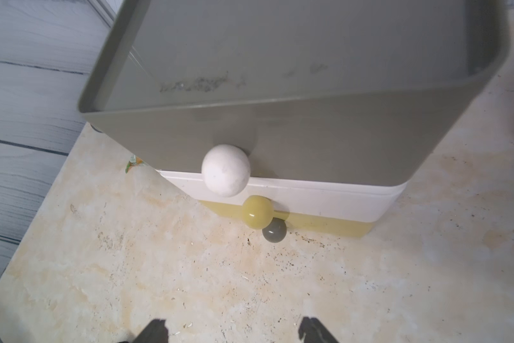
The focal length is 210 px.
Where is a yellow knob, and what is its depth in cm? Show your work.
Location: (258, 210)
Endpoints: (241, 209), (272, 215)
Apparent size = √((272 - 241)² + (215 - 209)²) = 32 px
Real size ≈ 2.8 cm
Distance = focal length × real size / apparent size = 210 × 2.8 / 32 = 18.4 cm
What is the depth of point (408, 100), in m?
0.070
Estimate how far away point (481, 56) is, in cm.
6.5
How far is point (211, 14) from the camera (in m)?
0.127
